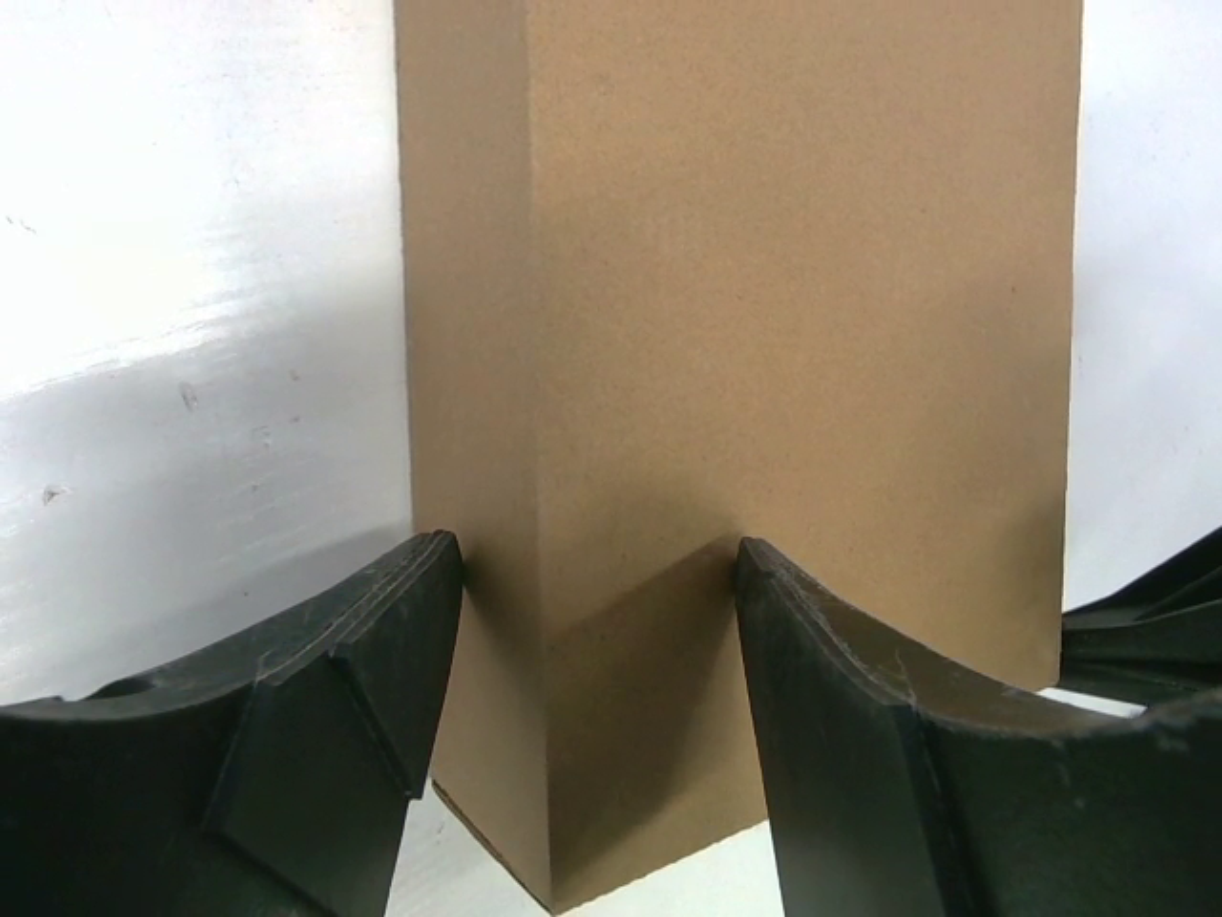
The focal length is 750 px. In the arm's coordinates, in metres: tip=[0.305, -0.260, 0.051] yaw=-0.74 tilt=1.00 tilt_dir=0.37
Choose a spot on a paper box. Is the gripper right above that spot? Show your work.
Paper box: at (800, 383)
Spot straight below the gripper: (596, 547)
Error right in the picture ≈ 0.041 m
Error up in the picture ≈ 0.034 m
Picture right, in the arm's axes = (cos(yaw), sin(yaw)) = (cos(-0.74), sin(-0.74)) = (0.738, -0.674)
Picture up, in the arm's axes = (-sin(yaw), cos(yaw)) = (0.674, 0.738)
Move = error right × picture right + error up × picture up = 0.041 × (0.738, -0.674) + 0.034 × (0.674, 0.738) = (0.053, -0.003) m
Target = tip + move = (0.305, -0.260) + (0.053, -0.003) = (0.358, -0.263) m
Distance to move = √(0.053² + (-0.003)²) = 0.053 m
Lined up (within 0.02 m)? 0.053 ≥ 0.02, so no
